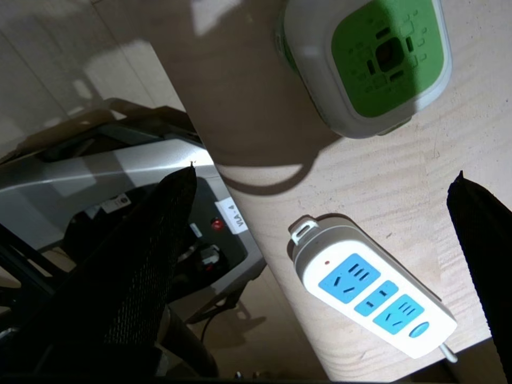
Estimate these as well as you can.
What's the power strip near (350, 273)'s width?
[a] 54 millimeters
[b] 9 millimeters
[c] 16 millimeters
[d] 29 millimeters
a
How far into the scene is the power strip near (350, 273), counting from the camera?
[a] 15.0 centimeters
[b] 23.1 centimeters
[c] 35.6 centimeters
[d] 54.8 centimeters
b
